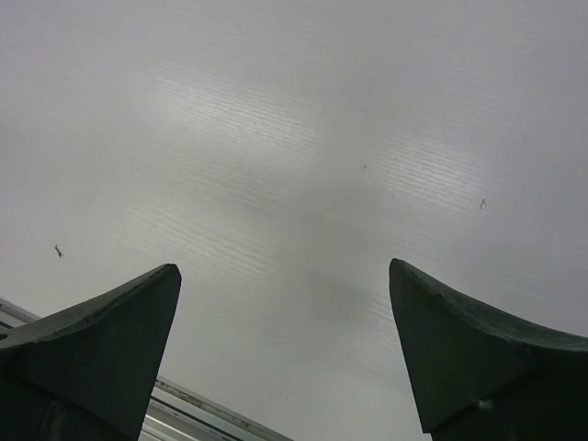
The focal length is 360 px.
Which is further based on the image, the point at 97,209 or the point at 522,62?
the point at 97,209

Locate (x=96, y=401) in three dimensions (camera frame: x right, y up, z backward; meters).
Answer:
(-0.049, -0.043, -0.087)

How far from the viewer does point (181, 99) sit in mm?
302

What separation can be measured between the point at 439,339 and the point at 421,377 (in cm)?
2.2

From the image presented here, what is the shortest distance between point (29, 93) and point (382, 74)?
317mm

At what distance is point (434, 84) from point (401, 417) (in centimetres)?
25.8

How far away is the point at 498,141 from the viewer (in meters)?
0.257

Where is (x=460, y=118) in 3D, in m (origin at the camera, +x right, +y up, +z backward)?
(0.119, 0.076, -0.261)

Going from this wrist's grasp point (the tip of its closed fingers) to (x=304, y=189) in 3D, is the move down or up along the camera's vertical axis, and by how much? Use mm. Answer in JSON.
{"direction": "up", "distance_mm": 46}

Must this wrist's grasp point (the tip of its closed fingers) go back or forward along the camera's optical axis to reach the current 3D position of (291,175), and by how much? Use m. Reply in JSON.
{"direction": "forward", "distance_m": 0.139}

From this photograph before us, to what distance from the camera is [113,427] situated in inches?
3.76

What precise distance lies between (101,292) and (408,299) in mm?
307

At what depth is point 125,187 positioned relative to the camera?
32.0 cm

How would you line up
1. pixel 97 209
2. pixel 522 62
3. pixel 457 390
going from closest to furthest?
1. pixel 457 390
2. pixel 522 62
3. pixel 97 209

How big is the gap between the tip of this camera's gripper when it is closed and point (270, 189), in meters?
0.152

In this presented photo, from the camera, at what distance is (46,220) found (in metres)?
0.341

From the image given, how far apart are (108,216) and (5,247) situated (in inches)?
4.89

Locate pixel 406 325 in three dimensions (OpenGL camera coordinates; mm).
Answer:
(38, -36, -125)

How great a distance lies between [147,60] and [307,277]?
22.6 centimetres

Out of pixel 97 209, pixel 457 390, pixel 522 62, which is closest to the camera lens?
pixel 457 390

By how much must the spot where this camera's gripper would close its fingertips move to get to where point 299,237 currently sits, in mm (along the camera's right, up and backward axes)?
(9, 8, -143)

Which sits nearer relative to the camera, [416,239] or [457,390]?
[457,390]

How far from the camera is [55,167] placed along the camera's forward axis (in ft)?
1.093

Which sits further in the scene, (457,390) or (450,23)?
(450,23)

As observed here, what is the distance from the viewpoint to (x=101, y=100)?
1.041 feet

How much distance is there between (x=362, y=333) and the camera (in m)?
0.289

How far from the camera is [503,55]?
9.89 inches
